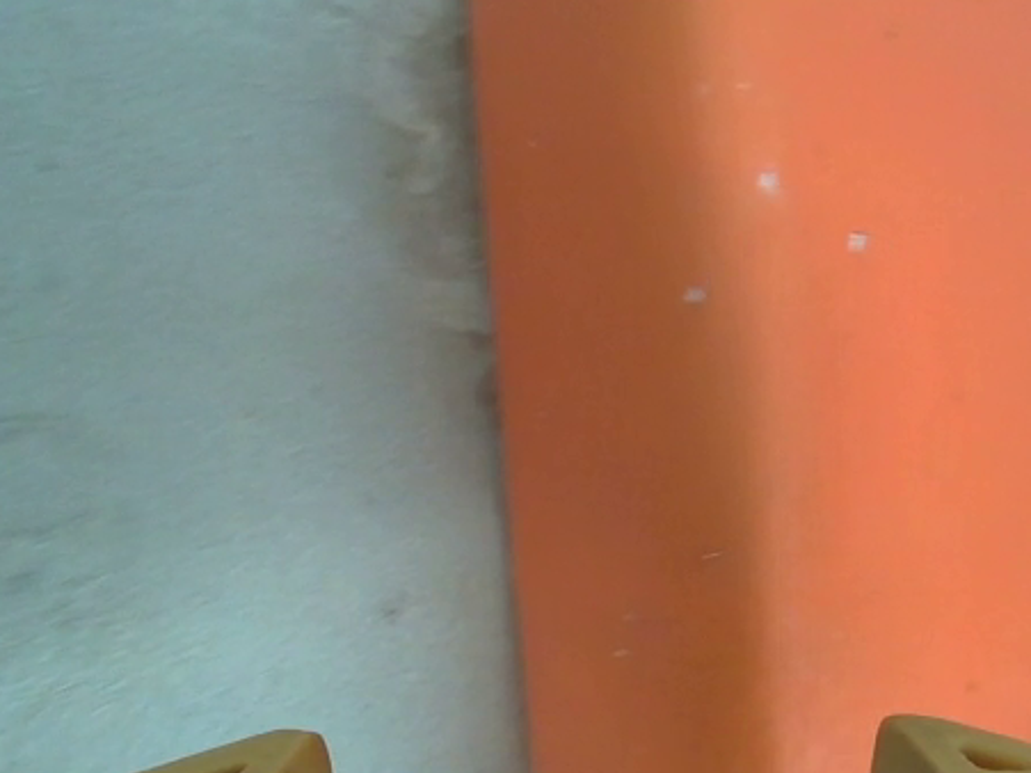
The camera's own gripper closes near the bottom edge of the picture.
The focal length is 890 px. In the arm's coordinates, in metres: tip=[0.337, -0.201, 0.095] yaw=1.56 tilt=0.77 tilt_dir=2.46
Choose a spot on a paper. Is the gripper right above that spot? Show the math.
Paper: at (872, 421)
Going straight down, the gripper lands at: (366, 670)
Offset right in the image ≈ 0.050 m
Offset up in the image ≈ 0.041 m
Image right, in the arm's axes = (cos(yaw), sin(yaw)) = (cos(1.56), sin(1.56)) = (0.011, 1.000)
Image up, in the arm's axes = (-sin(yaw), cos(yaw)) = (-1.000, 0.011)
Move = offset right * image right + offset up * image up = 0.050 * (0.011, 1.000) + 0.041 * (-1.000, 0.011) = (-0.040, 0.050) m
Target = tip + move = (0.337, -0.201) + (-0.040, 0.050) = (0.297, -0.151) m
Length of the move = sqrt((-0.040)^2 + 0.050^2) = 0.064 m
Lined up (within 0.02 m)? 0.064 >= 0.02, so no
